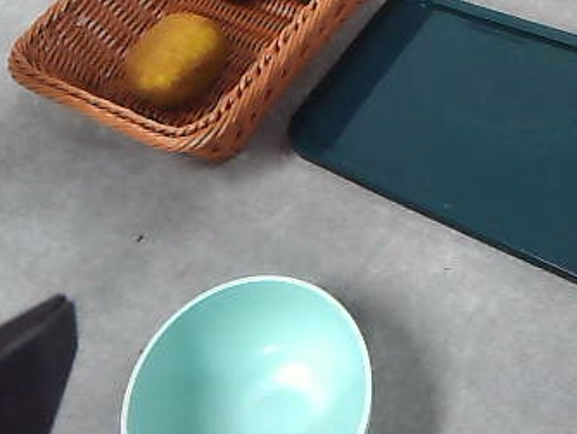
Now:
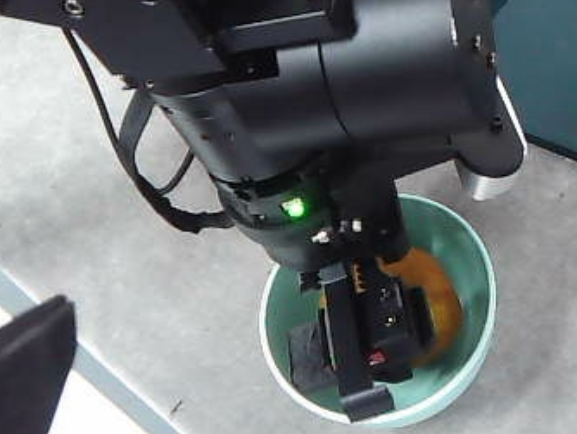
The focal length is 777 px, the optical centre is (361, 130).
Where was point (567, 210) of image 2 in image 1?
[450, 285]
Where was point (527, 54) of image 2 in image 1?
[416, 118]
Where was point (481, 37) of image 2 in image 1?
moved
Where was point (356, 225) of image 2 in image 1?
moved
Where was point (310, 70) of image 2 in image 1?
moved
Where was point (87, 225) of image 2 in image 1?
out of view
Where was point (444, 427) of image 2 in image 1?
out of view
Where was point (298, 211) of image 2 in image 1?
moved
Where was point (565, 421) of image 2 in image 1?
out of view
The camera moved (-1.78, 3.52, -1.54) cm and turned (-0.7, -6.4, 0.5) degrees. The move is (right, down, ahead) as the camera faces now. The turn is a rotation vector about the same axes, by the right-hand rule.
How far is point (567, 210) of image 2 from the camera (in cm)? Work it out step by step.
In image 1: (450, 285)
Lens distortion: small
Without the rotation = (450, 285) rotated by (0.7, 6.4, -0.5) degrees = (540, 277)
Disparity in y = 277 - 210 = 67 px
Pixels from centre = 277 - 130 = 147 px
Depth = (focal length * move down - pixels from centre * move ahead) / disparity = (777 * 3.52 - 147 * (-1.54)) / 67 = (2735.04 - (-226.38)) / 67 = 2961.42 / 67 = 44.2 cm
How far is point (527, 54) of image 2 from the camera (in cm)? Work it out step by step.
In image 1: (416, 118)
Lens distortion: small
Without the rotation = (416, 118) rotated by (0.7, 6.4, -0.5) degrees = (504, 107)
Disparity in y = 107 - 54 = 53 px
Pixels from centre = 107 - 130 = -23 px
Depth = (focal length * move down - pixels from centre * move ahead) / disparity = (777 * 3.52 - (-23) * (-1.54)) / 53 = (2735.04 - 35.42) / 53 = 2699.62 / 53 = 50.9 cm
